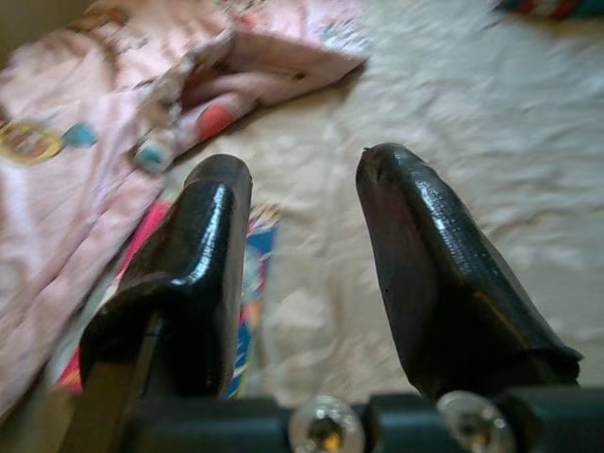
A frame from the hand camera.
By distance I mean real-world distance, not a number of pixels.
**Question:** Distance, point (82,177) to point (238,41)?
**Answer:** Approx. 0.300 meters

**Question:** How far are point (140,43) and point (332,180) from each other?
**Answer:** Approx. 0.499 meters

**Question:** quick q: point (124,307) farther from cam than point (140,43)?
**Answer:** No

